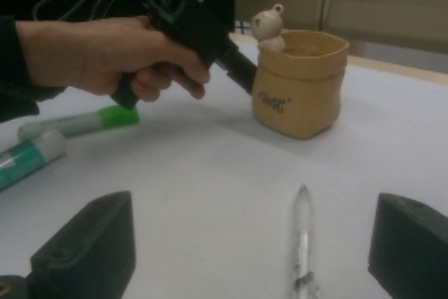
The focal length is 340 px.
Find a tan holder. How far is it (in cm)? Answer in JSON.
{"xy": [296, 88], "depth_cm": 29.3}
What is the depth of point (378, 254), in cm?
9.7
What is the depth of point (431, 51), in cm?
156.3
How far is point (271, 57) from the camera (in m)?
0.29
